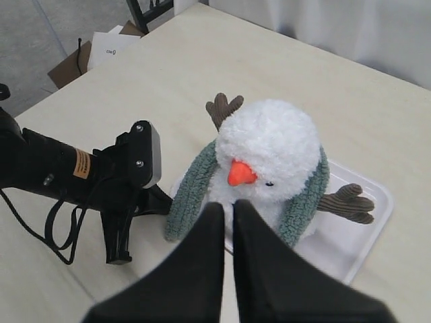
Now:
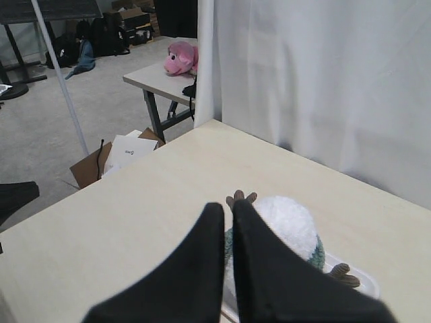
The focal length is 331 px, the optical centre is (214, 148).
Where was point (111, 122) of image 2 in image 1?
[94, 18]
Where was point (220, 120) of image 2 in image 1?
[207, 3]
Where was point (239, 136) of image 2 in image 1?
[230, 23]
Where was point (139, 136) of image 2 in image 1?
[120, 32]
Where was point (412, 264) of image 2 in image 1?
out of view
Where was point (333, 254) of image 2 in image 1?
[340, 162]
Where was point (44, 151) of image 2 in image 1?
[26, 56]
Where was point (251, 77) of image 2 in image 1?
out of view
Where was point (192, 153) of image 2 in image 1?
[173, 48]
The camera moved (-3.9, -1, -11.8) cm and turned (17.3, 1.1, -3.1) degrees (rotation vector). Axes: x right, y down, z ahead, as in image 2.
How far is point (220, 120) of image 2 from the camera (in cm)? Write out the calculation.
In image 1: (207, 3)
Lens distortion: small
Corrected for the turn = (207, 3) rotated by (-17.3, -1.1, 3.1) degrees = (206, 111)
Parallax in x = 206 − 220 = -14 px
Pixels from centre = 206 − 214 = -8 px
Depth = (focal length × move right − pixels from centre × move ahead) / parallax = (331 × (-3.9) − (-8) × (-11.8)) / (-14) = (-1290.9 − 94.4) / (-14) = -1385.3 / (-14) = 99.0 cm
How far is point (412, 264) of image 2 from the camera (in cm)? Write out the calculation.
In image 1: out of view, so can't triangulate
Depth ≈ 55.9 cm
